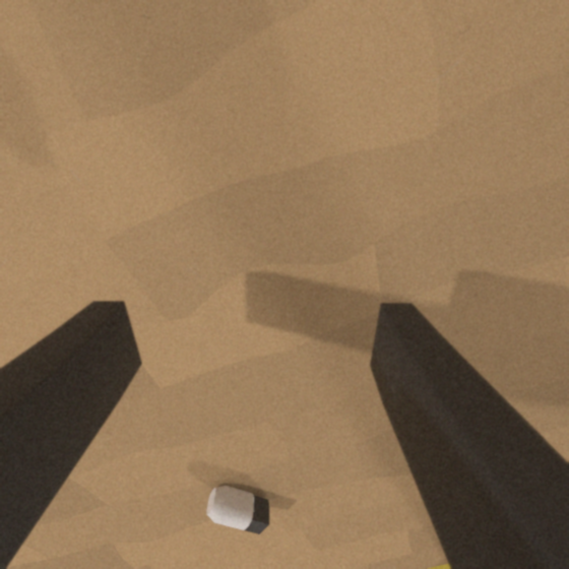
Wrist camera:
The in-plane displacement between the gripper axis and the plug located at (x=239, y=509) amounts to 17 millimetres left and 143 millimetres down.
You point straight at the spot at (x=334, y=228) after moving 28 millimetres right and 21 millimetres up.
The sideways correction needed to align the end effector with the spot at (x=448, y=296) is 81 millimetres right.
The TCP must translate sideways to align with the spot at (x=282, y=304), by 8 millimetres right.
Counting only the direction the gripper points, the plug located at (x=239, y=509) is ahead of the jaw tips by 21 millimetres.
